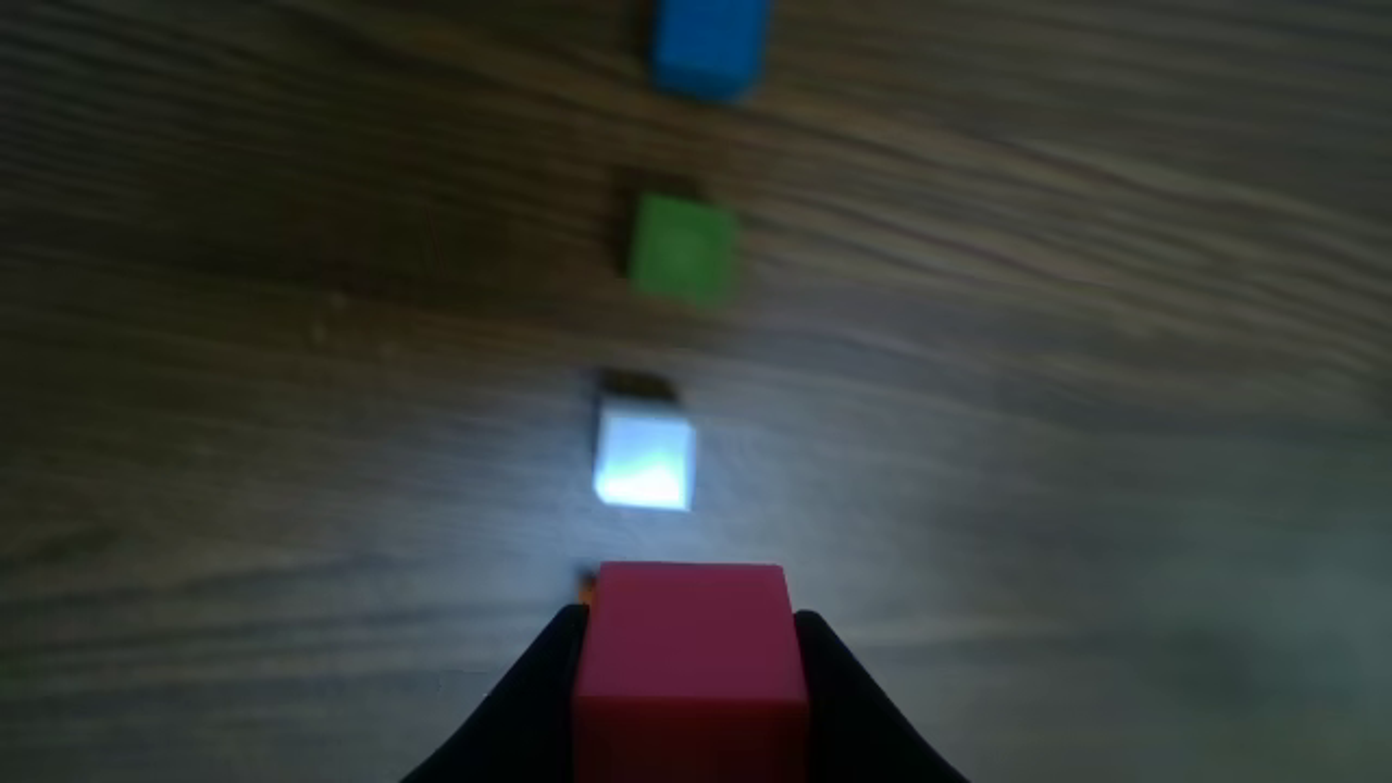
Suppose a cable pulls the blue cube at pixel (707, 51) and the red block at pixel (688, 705) toward the lens at the same speed. Does the red block at pixel (688, 705) arrive first? Format: JSON

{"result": "yes"}

If the arm drove the camera straight at either of the green cube at pixel (688, 231) or the red block at pixel (688, 705) at the same speed, which would leave more time to stop before impact? Format: JSON

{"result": "the green cube"}

